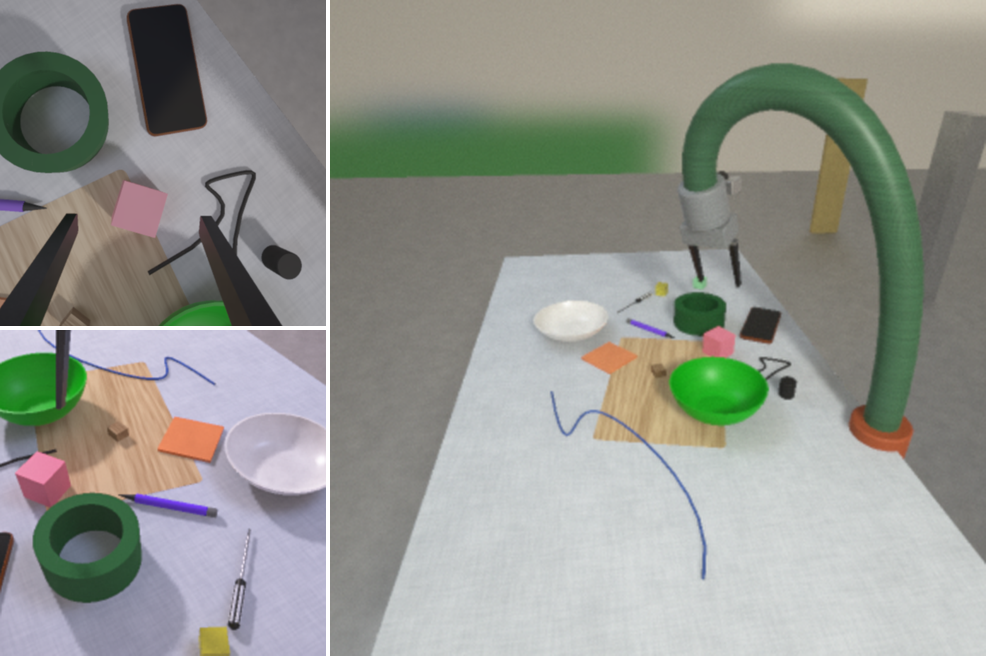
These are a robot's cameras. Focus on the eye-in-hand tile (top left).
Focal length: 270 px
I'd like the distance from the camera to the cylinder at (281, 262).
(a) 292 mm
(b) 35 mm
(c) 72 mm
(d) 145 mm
(a)
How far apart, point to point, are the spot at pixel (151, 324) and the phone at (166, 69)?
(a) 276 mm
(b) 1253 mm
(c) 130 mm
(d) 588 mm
(a)
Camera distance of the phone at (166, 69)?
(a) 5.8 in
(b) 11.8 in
(b)
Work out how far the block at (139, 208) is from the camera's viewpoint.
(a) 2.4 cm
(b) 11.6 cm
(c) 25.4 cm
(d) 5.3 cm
(c)
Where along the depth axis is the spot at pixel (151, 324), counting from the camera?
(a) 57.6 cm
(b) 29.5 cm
(b)
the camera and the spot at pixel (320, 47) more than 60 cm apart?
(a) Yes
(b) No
(a)
